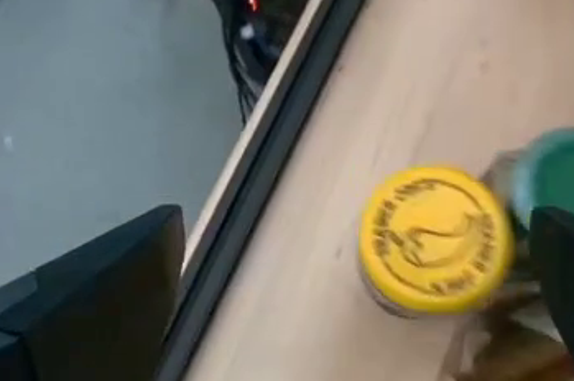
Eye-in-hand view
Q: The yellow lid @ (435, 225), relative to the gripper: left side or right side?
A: right
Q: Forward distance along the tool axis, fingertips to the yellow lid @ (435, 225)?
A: approximately 5.1 cm
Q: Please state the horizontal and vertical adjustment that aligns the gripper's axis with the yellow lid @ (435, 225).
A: 2.8 cm right, 2.5 cm down
